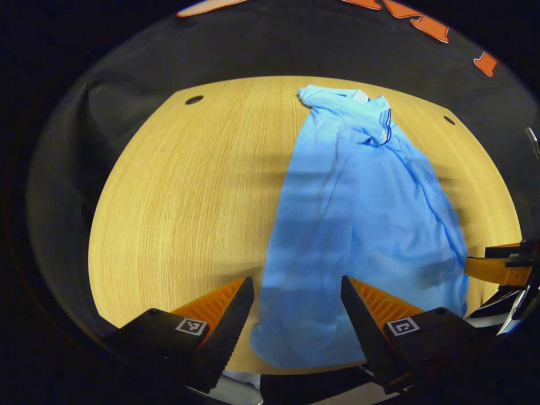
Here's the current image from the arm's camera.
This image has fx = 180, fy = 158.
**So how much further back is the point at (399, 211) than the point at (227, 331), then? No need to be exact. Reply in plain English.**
127 millimeters more distance.

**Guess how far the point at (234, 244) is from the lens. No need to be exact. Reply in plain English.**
About 213 millimeters.

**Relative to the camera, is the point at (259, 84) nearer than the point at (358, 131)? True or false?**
False.

